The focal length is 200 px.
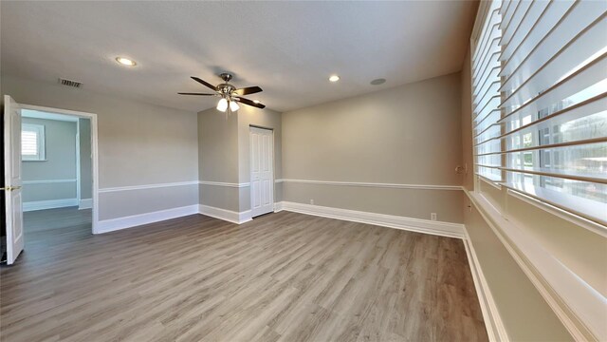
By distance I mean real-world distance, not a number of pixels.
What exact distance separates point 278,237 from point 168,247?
1.59m

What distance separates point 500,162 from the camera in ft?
4.75

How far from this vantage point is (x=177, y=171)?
4672mm

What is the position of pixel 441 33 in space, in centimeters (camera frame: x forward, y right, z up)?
(208, 141, 140)

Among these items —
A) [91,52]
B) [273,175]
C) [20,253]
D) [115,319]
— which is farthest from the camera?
[273,175]

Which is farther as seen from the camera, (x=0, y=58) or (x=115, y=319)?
(x=0, y=58)

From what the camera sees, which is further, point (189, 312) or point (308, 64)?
point (308, 64)

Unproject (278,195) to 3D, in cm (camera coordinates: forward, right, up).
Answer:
(509, -63, -61)

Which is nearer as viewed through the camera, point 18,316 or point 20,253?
point 18,316

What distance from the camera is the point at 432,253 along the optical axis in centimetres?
262

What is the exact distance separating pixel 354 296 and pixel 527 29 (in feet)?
6.84

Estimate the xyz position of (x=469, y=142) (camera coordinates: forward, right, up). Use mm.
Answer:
(2330, 1912, 321)

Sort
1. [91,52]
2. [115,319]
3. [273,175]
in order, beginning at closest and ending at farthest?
[115,319], [91,52], [273,175]

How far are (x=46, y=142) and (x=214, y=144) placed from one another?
512cm

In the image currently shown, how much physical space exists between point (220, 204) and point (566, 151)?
480 cm

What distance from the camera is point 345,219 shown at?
4.16 metres

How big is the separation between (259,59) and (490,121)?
96.0 inches

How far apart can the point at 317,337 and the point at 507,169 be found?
1.54 m

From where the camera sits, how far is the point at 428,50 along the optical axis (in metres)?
2.40

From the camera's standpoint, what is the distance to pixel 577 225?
2.20 ft

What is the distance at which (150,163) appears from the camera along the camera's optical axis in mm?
4242

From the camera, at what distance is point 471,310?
1.63 meters

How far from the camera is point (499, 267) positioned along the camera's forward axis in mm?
1285
